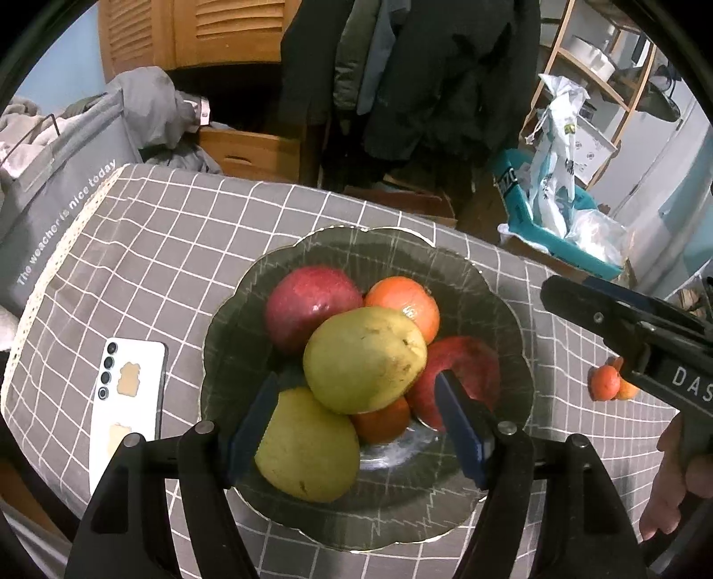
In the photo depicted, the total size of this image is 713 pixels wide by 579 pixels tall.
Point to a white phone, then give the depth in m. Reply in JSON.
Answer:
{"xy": [129, 401], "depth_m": 0.158}

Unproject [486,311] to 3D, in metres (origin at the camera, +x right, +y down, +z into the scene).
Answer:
(0.116, 0.010, 0.221)

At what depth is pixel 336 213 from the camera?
271mm

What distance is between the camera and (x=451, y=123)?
0.435 metres

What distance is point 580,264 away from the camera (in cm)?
41.5

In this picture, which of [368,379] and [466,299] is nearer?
[368,379]

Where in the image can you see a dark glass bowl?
(222, 338)

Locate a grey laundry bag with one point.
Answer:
(53,200)

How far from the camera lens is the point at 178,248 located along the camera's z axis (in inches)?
9.38

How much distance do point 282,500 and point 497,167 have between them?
0.633 m

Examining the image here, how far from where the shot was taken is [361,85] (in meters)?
0.355

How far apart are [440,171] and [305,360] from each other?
32.93 inches

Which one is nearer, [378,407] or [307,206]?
[378,407]

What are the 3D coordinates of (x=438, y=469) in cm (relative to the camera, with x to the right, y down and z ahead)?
(6.8, 13.7, 18.4)

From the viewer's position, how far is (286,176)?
66.7cm

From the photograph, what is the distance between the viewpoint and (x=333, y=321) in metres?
0.141

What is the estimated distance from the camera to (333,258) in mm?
246

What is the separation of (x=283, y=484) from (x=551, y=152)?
1.945 ft

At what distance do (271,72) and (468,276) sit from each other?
781mm
